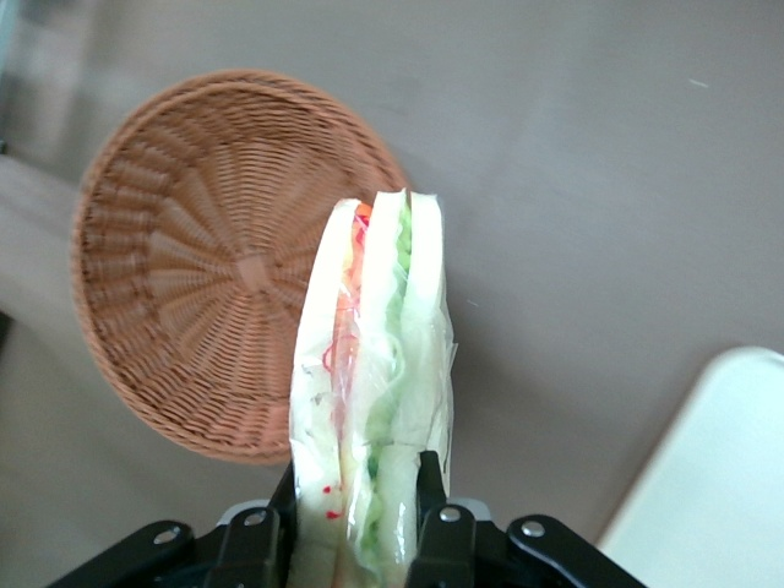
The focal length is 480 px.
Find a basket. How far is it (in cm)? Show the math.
Location: (211, 195)
Endpoints: (142, 418), (289, 79)
Size in the image = sqrt((289 - 142)^2 + (418 - 79)^2) = 369 px
Physical size ≈ 28.7 cm
Distance = focal length * physical size / size in the image = 480 * 28.7 / 369 = 37.3 cm
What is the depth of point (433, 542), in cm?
9.2
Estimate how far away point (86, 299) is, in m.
0.39
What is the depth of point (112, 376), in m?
0.38
